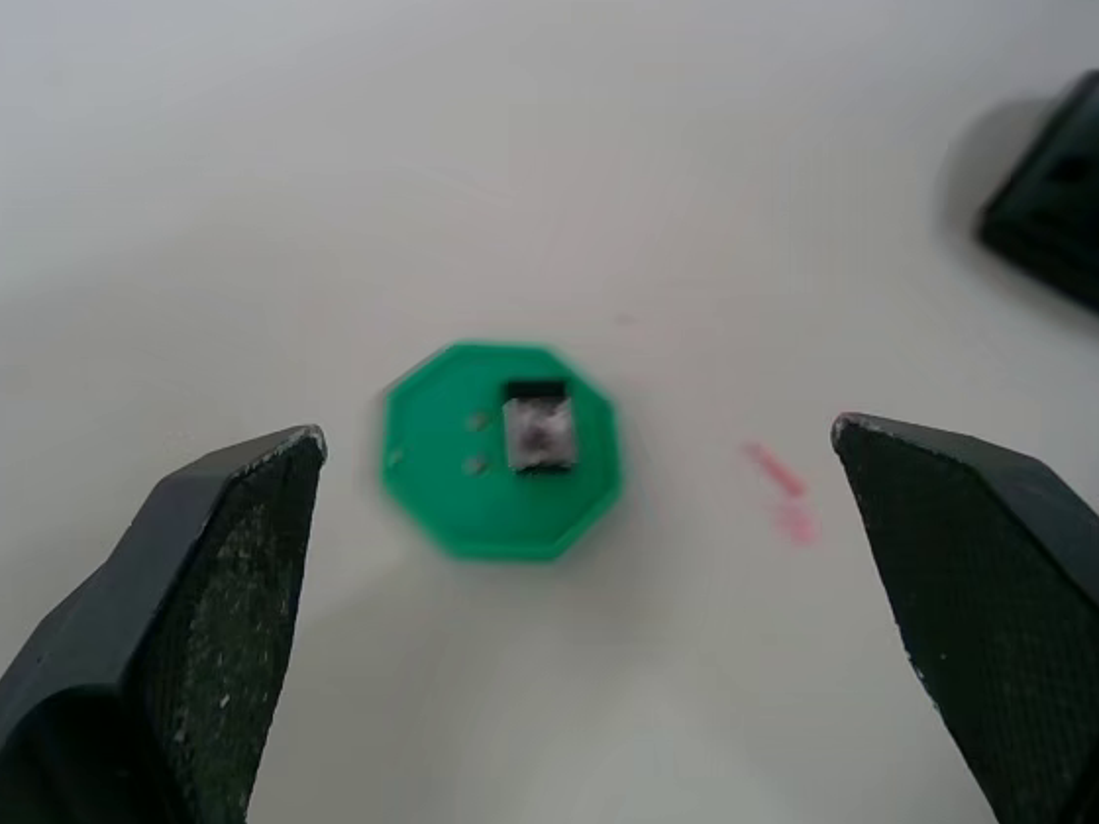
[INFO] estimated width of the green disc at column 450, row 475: 0.04 meters
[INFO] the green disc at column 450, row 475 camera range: 0.14 meters
